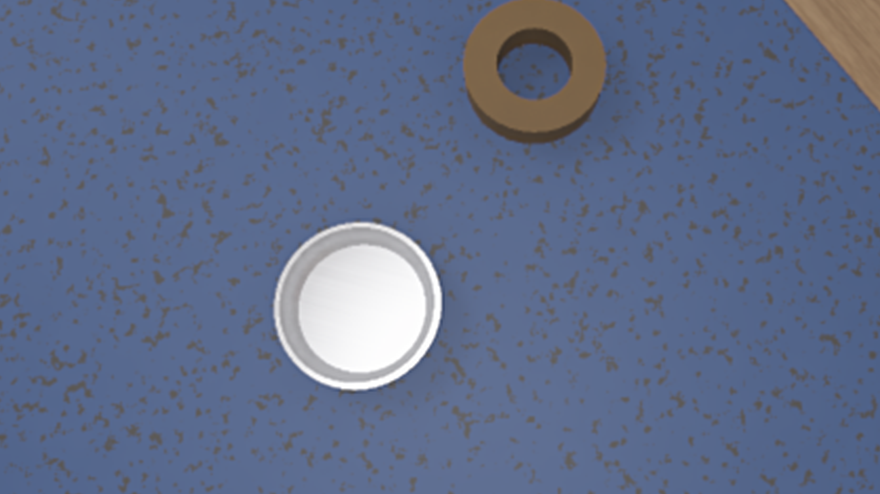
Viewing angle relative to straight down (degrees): 10
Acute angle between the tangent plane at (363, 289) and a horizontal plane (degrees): 0
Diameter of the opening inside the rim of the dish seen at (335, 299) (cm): 6
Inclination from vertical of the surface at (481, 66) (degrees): 90
